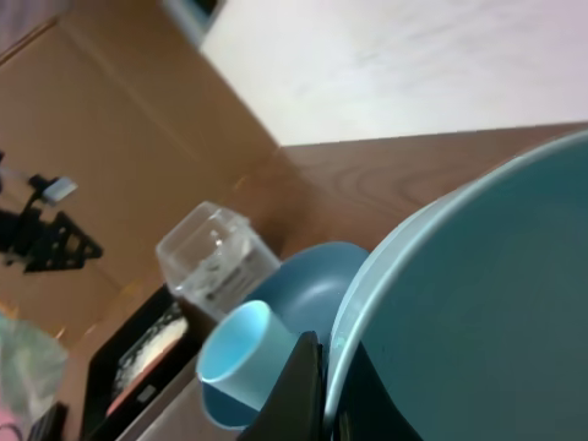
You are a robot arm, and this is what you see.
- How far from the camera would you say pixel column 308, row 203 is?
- 71.2 centimeters
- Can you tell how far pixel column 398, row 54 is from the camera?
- 50.7 centimeters
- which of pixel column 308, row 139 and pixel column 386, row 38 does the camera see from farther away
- pixel column 308, row 139
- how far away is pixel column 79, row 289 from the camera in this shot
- 107.5 centimeters
